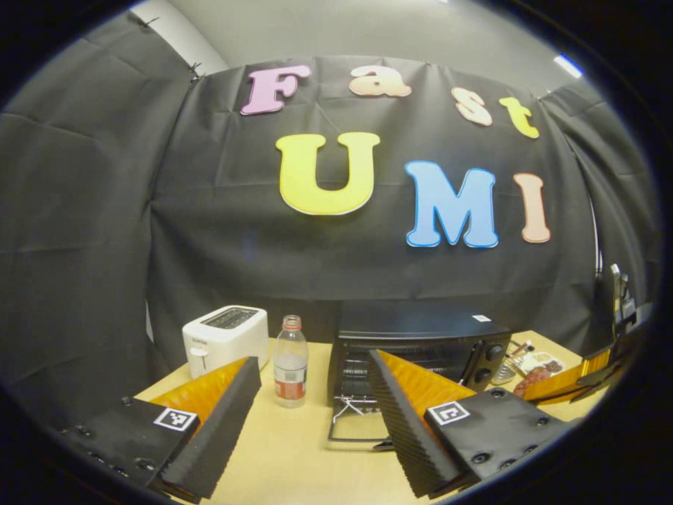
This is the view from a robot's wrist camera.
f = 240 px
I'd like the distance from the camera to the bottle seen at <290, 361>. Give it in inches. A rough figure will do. 15 inches.
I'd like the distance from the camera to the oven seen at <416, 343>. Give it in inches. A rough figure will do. 14 inches.
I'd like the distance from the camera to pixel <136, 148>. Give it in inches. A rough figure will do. 21 inches.
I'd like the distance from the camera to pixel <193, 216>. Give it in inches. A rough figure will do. 29 inches.
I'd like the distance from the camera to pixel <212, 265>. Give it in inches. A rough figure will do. 29 inches.
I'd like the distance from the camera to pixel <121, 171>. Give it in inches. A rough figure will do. 20 inches.
